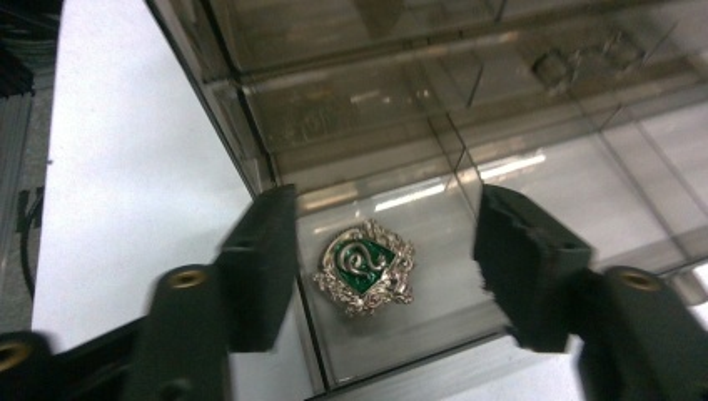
The distance from the camera to the point at <503, 256> is nine centimetres.
The box at <252, 151> lies at roughly twelve centimetres from the camera.
The estimated depth of the point at <324, 233> from the camera is fifteen centimetres.
The 3D distance between the point at <306, 291> and the box at <252, 151> comes to six centimetres.
The point at <149, 55> sits twenty centimetres from the camera.
The camera's distance to the point at <389, 360> is greater than its distance to the point at <455, 35> by three centimetres.
